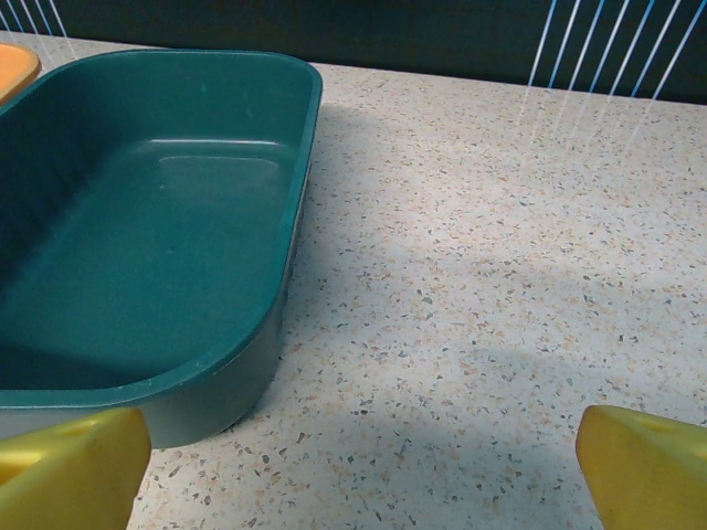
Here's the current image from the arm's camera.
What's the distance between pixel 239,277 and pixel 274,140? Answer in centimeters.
12.4 cm or so.
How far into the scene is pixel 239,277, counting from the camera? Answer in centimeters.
22.7 cm from the camera.
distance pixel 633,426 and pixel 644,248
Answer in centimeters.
Just about 21.5 cm.
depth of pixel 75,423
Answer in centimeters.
8.3 cm from the camera.
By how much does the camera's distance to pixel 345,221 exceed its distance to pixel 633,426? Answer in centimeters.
Looks like 18.8 cm.
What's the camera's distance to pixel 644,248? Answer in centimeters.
I'd estimate 25.1 cm.
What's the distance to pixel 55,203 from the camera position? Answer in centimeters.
Maybe 24.9 cm.
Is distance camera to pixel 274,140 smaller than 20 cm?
no
